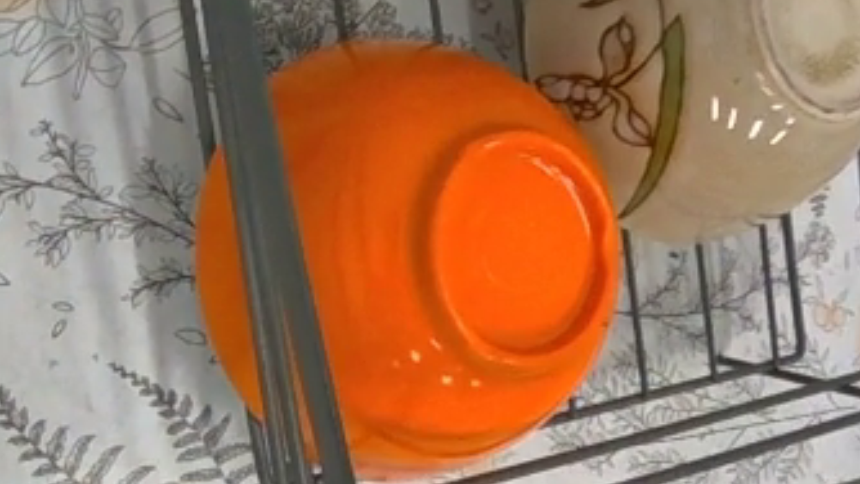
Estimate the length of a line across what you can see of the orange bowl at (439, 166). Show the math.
Real size ≈ 9.8 cm
Opposite edges: (416, 44), (505, 443)
Size in the image = sqrt((505 - 416)^2 + (443 - 44)^2) = 409 px
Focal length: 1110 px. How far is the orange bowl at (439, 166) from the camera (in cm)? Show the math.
Distance from the camera = focal length * real size / size in the image = 1110 * 9.8 / 409 = 26.6 cm
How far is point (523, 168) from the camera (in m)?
0.257
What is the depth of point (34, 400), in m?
0.274
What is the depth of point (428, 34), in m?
0.329
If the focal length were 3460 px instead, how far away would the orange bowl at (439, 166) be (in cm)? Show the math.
Distance from the camera = focal length * real size / size in the image = 3460 * 9.8 / 409 = 82.9 cm
